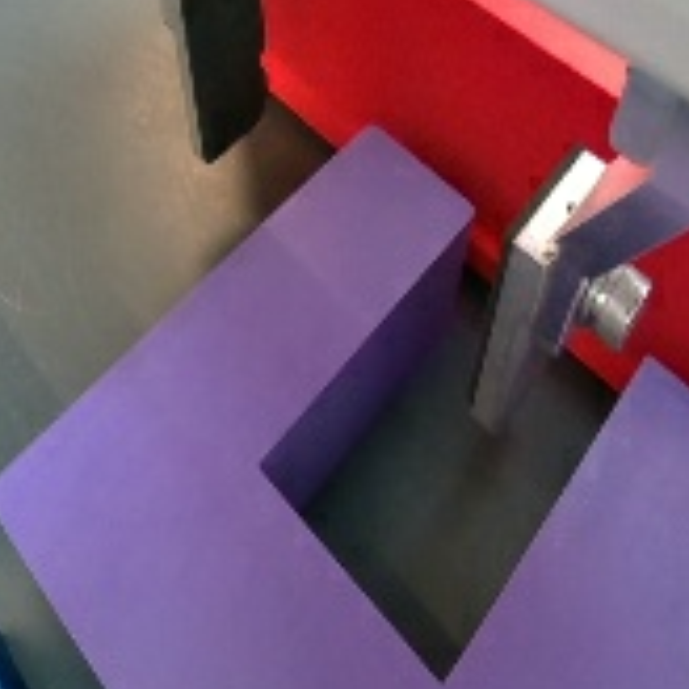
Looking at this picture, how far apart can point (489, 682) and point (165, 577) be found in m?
0.051

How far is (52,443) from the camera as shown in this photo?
109 mm

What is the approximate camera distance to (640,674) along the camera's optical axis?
9.9cm

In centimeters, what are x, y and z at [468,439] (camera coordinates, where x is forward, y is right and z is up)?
(15.0, 2.8, -1.6)

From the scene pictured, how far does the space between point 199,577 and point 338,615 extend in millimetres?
22

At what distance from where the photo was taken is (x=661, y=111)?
94 millimetres

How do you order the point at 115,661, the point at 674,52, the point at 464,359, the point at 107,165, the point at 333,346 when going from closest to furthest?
the point at 674,52 → the point at 115,661 → the point at 333,346 → the point at 464,359 → the point at 107,165

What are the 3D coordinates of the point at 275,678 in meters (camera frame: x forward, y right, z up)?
(0.095, -0.010, -0.037)

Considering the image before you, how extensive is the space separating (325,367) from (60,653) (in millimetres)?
66

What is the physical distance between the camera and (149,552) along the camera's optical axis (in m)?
0.102

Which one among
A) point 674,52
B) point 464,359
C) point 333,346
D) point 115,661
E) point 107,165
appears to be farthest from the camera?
point 107,165

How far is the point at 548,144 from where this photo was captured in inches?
5.39

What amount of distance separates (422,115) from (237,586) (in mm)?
96

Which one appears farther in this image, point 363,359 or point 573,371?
point 573,371

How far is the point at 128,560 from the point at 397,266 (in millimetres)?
66

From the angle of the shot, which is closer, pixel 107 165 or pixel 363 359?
pixel 363 359

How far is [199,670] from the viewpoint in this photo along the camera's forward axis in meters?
0.094

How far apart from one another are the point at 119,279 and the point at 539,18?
0.352 ft

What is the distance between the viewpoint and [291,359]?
0.120 m

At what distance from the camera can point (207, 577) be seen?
10.1 centimetres

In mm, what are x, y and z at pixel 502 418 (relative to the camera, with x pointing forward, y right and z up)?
(145, 34, -12)

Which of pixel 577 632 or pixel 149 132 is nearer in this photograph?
pixel 577 632

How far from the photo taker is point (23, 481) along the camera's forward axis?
0.347ft
